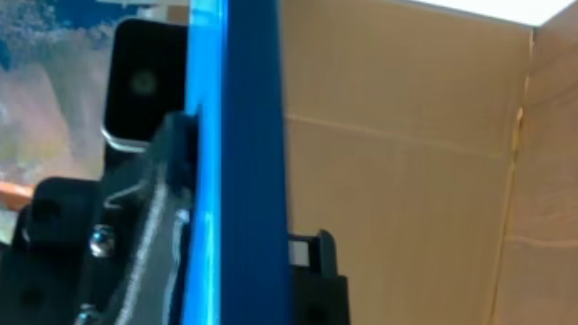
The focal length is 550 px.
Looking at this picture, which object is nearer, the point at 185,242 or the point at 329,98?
the point at 185,242

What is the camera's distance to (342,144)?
0.85 meters

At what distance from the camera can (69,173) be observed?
813mm

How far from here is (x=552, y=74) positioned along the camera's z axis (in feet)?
2.63

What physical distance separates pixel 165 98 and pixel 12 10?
78.8cm

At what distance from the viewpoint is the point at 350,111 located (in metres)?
0.86

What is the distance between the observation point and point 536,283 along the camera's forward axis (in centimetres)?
72.1

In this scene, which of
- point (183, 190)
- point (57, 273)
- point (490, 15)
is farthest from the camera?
point (490, 15)

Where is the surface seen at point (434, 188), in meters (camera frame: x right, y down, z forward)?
(0.226, 0.041, 0.852)

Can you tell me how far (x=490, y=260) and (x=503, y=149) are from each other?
0.571ft

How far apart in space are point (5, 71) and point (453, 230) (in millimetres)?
730

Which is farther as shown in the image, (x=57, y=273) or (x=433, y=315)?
(x=433, y=315)

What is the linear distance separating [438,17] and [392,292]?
44.0 cm

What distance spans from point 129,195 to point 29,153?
30.57 inches

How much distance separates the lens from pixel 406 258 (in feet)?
2.75

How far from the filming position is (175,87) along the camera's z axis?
0.18 metres

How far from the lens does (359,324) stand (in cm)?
82.3

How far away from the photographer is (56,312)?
14.4cm

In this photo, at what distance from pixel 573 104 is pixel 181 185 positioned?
2.460 feet

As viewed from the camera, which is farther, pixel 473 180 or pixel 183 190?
pixel 473 180

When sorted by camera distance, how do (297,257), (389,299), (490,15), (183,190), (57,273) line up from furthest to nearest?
(490,15) > (389,299) > (297,257) > (57,273) > (183,190)

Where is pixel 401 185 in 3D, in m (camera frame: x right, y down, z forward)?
(0.173, 0.036, 0.850)

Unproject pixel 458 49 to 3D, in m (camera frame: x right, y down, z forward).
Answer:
(0.268, -0.179, 0.882)
